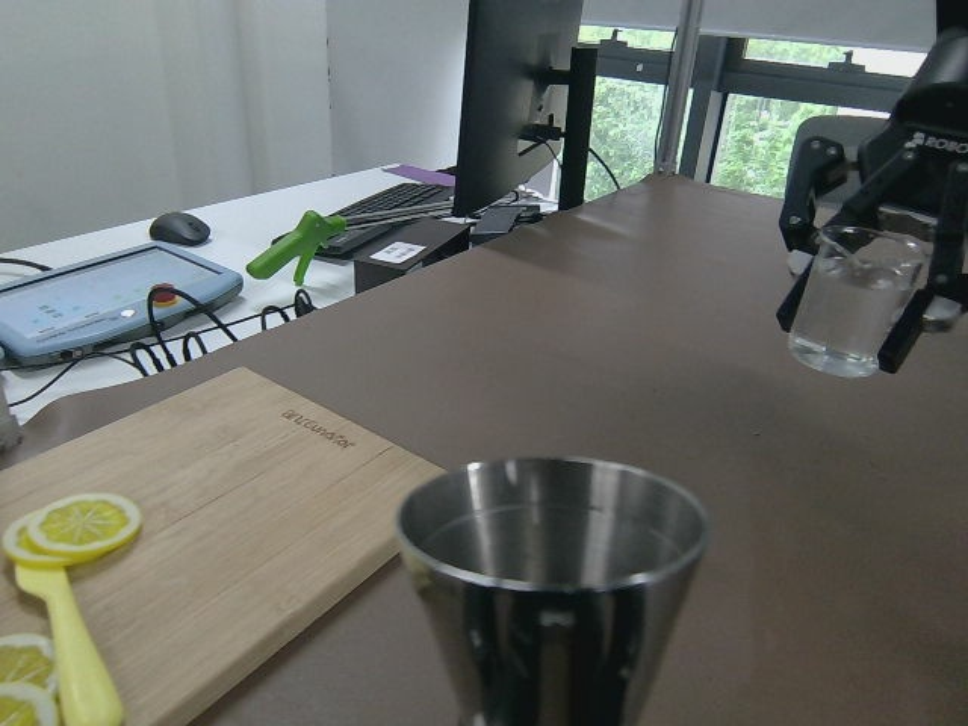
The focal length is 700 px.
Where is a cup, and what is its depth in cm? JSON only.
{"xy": [552, 566], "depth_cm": 17.9}
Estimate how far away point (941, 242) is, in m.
0.326
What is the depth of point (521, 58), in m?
0.986
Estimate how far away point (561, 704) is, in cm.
19.4
